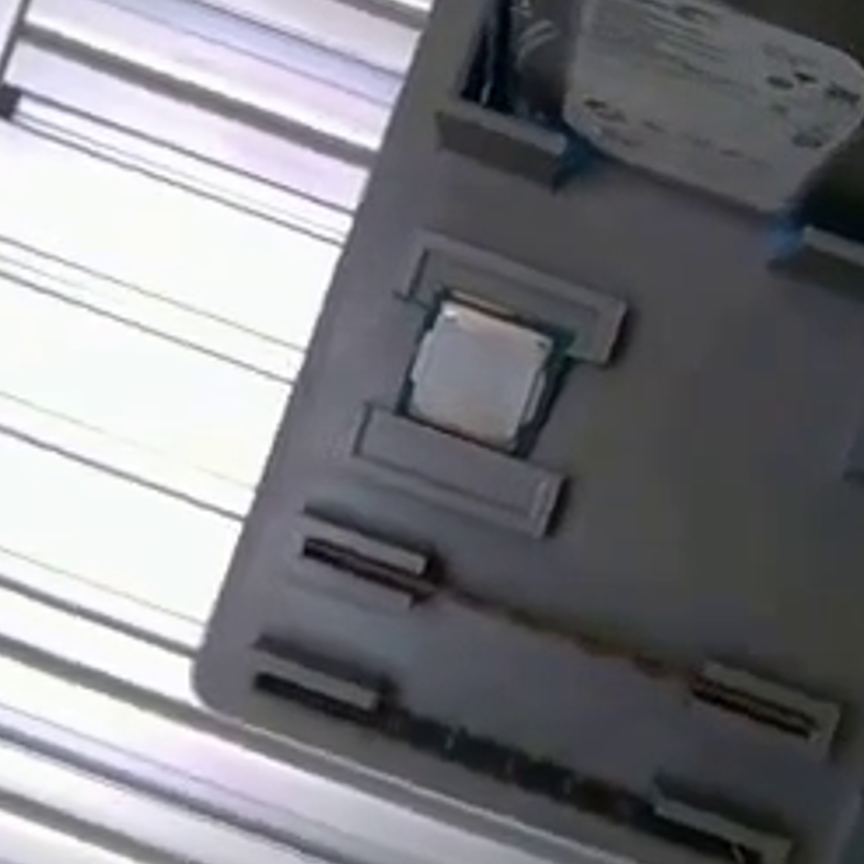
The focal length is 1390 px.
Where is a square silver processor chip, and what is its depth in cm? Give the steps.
Location: (480, 376)
Opposite edges: (416, 351), (544, 398)
Apparent span = √((544 - 416)² + (398 - 351)²) = 136 px
Actual span ≈ 3.5 cm
Depth = focal length × actual span / apparent span = 1390 × 3.5 / 136 = 35.8 cm
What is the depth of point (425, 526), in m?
0.358
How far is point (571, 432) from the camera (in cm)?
35.9
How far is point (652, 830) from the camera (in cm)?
35.3
